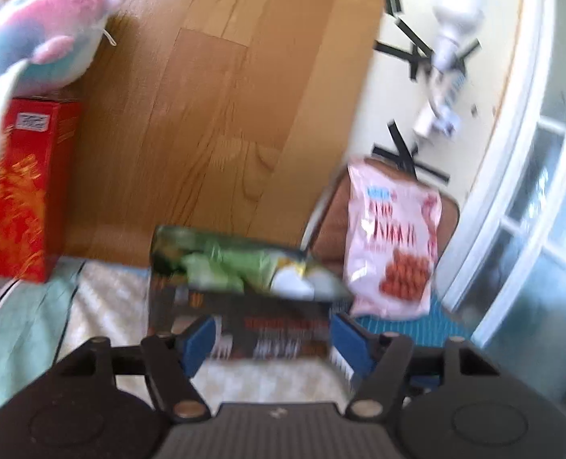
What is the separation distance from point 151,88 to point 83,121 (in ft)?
0.30

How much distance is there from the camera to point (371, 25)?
365mm

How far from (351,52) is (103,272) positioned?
0.44 m

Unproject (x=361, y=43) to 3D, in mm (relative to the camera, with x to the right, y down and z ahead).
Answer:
(115, -277, 370)

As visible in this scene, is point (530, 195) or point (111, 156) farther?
point (530, 195)

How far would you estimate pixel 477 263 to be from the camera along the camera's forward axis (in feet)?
2.00

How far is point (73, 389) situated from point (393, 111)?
522 millimetres

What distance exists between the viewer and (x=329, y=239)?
0.49 meters

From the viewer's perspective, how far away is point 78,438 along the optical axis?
3.9cm

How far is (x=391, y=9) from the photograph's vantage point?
1.213 feet

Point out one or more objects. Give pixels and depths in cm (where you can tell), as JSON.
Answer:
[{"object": "dark open-topped box", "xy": [238, 319], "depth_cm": 24.7}, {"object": "red gift box", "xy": [9, 191]}, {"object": "teal cloth", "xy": [423, 327], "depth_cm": 43.7}, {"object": "pink-and-blue plush toy", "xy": [29, 42]}, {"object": "brown cushion", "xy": [331, 223], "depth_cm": 47.9}, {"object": "wooden board", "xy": [210, 115], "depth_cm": 34.5}]

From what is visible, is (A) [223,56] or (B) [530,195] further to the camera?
(B) [530,195]

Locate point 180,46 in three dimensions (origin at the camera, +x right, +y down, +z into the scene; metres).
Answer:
(-0.120, -0.223, 0.297)

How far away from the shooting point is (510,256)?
54.7cm

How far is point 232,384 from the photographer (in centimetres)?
23.6

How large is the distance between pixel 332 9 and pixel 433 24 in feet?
0.73

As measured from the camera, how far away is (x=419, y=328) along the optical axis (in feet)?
1.42

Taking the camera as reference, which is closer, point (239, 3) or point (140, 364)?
point (140, 364)
